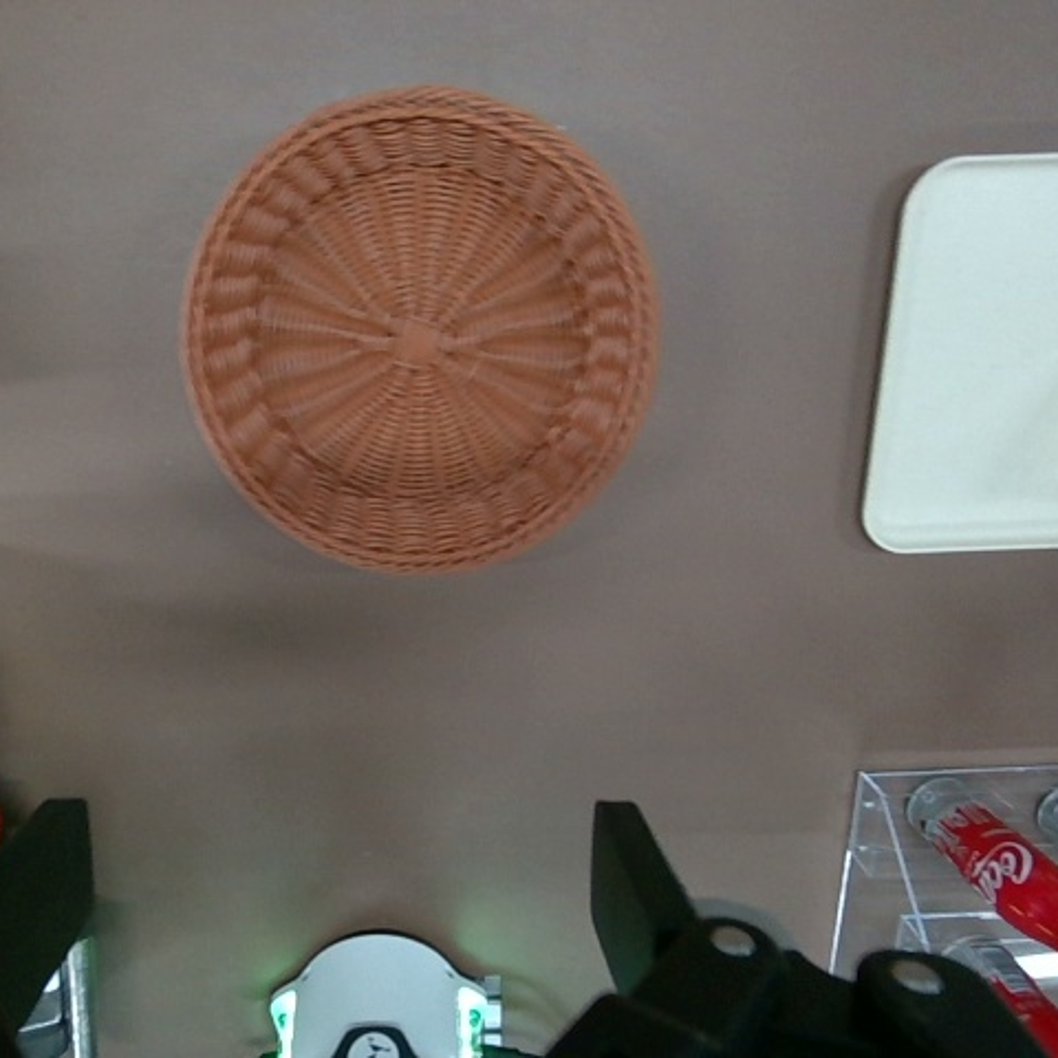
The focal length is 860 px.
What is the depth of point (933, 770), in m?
0.685
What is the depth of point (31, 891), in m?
0.126
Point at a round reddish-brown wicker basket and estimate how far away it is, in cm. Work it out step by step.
Pixel: (422, 292)
Edges: (251, 500), (591, 161)
Size in the image = sqrt((591 - 251)^2 + (500 - 161)^2) = 480 px
Actual size: about 29.2 cm
Depth = focal length * actual size / size in the image = 860 * 29.2 / 480 = 52.3 cm
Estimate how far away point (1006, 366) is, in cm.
58.6
